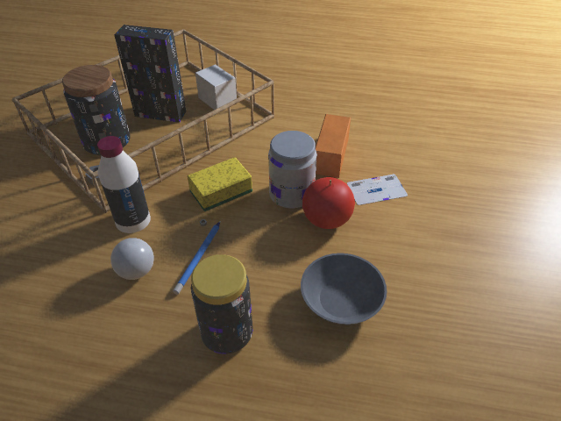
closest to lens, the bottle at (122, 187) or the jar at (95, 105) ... the bottle
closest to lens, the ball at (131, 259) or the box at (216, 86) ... the ball
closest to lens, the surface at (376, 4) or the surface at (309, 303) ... the surface at (309, 303)
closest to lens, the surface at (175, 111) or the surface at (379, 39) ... the surface at (175, 111)
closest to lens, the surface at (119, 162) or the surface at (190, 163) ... the surface at (119, 162)
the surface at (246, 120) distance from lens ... 96.0 cm
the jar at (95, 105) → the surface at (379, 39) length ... 68.1 cm
